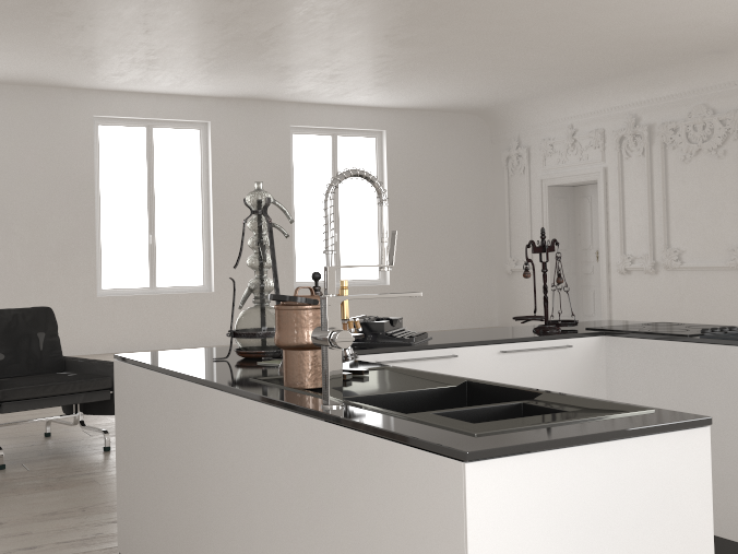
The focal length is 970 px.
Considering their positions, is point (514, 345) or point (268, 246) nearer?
point (268, 246)

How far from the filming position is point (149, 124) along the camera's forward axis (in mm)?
14440

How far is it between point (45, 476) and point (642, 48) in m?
9.21

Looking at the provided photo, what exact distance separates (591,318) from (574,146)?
2.89 m

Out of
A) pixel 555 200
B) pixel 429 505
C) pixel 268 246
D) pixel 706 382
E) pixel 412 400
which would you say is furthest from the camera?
pixel 555 200

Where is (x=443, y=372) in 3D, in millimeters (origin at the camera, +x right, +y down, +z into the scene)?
(307, 389, 3977)

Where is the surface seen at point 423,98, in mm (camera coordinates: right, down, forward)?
(870, -2864, 15431)

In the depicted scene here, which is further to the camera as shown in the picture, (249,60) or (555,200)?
(555,200)

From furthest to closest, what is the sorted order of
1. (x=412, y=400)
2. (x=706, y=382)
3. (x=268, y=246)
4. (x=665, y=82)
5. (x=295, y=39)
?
(x=665, y=82), (x=295, y=39), (x=706, y=382), (x=268, y=246), (x=412, y=400)

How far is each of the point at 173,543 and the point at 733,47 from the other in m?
11.0

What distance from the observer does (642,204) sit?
14.3m

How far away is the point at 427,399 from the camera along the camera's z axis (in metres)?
2.68

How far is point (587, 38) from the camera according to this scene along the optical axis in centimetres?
1143

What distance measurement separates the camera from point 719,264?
13.0 meters

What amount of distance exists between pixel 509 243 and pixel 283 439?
585 inches

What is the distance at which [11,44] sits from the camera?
35.9 feet

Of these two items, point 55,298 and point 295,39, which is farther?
point 55,298

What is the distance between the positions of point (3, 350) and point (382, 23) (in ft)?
18.4

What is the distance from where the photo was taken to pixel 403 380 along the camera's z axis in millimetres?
2837

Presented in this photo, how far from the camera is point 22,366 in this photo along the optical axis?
22.3 feet

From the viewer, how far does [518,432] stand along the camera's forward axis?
193 centimetres

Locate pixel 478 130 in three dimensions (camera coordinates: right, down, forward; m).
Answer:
(1.97, -2.63, 17.25)

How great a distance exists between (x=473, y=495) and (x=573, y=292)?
1501 cm
